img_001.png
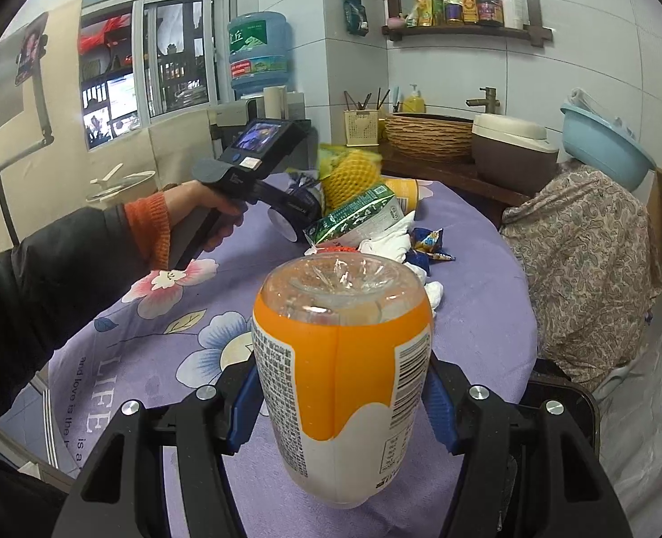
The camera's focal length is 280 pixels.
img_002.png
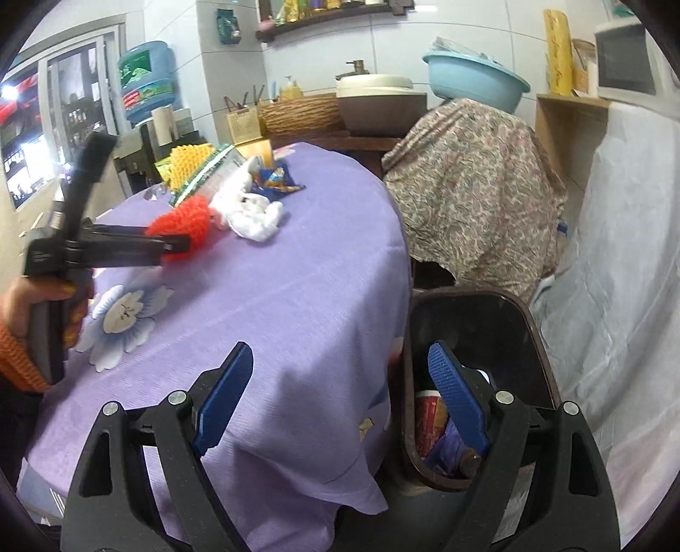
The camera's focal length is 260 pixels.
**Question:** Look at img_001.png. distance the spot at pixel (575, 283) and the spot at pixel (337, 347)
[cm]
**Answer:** 78.1

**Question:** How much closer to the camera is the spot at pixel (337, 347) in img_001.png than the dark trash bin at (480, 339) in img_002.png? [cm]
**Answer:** 36.7

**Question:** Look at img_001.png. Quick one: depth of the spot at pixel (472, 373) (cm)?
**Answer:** 20.5

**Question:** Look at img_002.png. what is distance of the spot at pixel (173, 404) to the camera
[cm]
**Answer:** 6.3

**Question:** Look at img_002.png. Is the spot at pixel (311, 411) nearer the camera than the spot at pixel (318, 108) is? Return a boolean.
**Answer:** true

